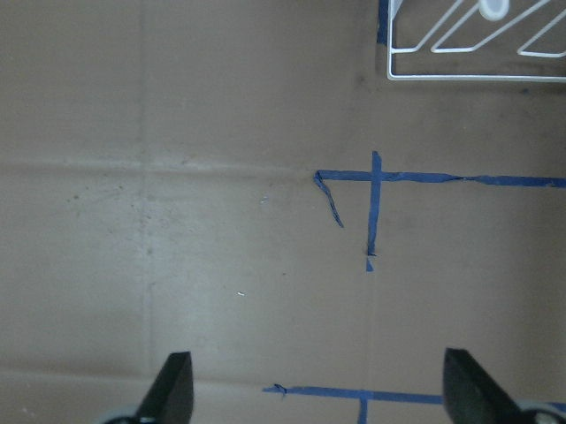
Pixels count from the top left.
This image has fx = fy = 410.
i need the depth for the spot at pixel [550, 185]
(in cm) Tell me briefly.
The distance from the camera to the spot at pixel [550, 185] is 42.4 cm.
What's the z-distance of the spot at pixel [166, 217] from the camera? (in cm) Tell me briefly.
Along the camera's viewing axis, the spot at pixel [166, 217] is 45.6 cm out.
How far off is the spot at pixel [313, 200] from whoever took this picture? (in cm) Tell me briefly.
The spot at pixel [313, 200] is at a depth of 44.3 cm.
